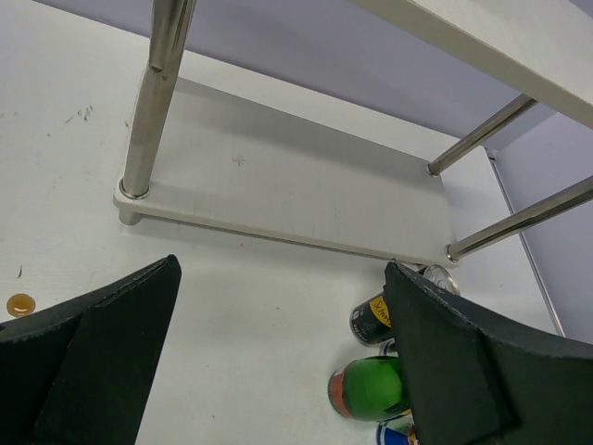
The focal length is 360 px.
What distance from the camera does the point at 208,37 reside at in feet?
1.883

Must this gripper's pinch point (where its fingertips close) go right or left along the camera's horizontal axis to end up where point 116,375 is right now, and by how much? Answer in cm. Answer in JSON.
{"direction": "left", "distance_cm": 4.3}

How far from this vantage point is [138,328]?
0.112 meters

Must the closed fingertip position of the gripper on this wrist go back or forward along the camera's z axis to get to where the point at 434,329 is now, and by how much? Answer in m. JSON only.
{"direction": "back", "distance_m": 0.051}

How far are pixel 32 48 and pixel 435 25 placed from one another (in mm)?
501

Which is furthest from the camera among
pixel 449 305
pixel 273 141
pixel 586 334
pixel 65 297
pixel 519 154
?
pixel 519 154

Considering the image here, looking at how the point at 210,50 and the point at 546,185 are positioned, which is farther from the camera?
the point at 546,185

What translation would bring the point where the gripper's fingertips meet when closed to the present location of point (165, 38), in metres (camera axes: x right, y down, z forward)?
(-0.072, -0.130, 0.068)

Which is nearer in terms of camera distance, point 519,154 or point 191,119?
point 191,119

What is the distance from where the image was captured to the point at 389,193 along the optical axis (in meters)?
0.556

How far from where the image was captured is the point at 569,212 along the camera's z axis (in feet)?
2.586

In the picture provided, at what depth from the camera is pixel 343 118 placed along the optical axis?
69.1 cm

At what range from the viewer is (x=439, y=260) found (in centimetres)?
54.5

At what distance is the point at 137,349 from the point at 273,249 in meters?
0.385

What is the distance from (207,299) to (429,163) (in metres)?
0.445

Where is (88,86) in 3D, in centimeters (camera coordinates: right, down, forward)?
(-27.2, -18.2, 47.3)

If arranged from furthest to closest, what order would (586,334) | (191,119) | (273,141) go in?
(586,334) > (273,141) > (191,119)

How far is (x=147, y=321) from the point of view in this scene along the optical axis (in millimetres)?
119

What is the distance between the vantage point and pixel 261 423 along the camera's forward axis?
39.5 cm

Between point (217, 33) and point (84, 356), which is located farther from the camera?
point (217, 33)

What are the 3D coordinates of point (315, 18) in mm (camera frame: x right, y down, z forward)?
(32, -323, 563)

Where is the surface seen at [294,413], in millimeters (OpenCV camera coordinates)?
(-1, 218, 416)

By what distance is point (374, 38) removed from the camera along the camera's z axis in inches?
23.82

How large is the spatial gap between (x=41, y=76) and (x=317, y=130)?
366mm

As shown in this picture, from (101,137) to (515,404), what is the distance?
1.642 ft

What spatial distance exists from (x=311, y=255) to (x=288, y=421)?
0.702 feet

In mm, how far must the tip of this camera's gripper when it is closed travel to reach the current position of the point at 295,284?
346
